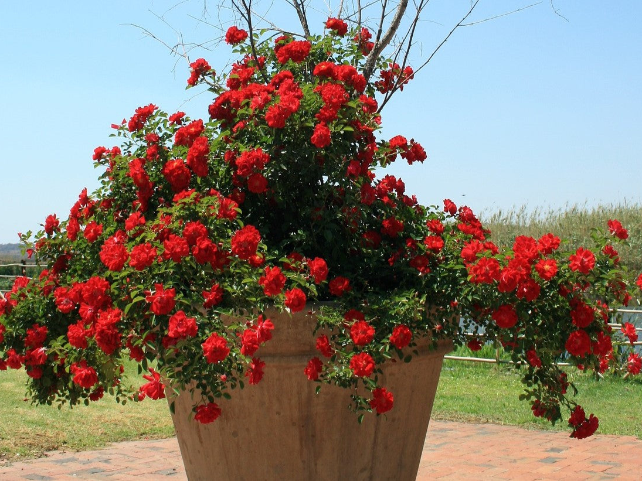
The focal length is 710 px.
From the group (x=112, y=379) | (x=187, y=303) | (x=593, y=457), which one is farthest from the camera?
(x=593, y=457)

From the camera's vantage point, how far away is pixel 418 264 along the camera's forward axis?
9.64 ft

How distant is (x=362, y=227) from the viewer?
3.15 metres

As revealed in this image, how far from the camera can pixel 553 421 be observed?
10.2 feet

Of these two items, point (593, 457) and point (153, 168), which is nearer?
point (153, 168)

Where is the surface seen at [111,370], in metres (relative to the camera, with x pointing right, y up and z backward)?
(-0.85, -0.53, -2.87)

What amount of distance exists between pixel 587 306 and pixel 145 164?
6.30 feet

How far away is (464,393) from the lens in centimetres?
705

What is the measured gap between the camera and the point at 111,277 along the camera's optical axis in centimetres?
293

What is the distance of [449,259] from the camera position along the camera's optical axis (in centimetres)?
300

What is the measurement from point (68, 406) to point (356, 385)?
4612mm

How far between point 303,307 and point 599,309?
4.07 ft

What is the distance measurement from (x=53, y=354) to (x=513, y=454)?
10.3 feet

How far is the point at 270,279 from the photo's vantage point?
2388 millimetres

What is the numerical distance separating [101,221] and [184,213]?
0.77 meters

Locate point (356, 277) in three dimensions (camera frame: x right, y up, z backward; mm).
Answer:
(148, -153, -2950)

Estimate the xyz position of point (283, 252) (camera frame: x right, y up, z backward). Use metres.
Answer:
(-0.15, -0.05, -2.87)

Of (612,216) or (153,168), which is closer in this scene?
(153,168)

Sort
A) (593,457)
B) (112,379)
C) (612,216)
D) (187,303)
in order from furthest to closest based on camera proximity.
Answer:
(612,216), (593,457), (112,379), (187,303)

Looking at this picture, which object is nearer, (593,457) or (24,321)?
(24,321)

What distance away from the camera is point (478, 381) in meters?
7.67

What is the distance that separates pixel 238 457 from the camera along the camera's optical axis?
2852 mm

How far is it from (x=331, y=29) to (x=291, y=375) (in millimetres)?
1659
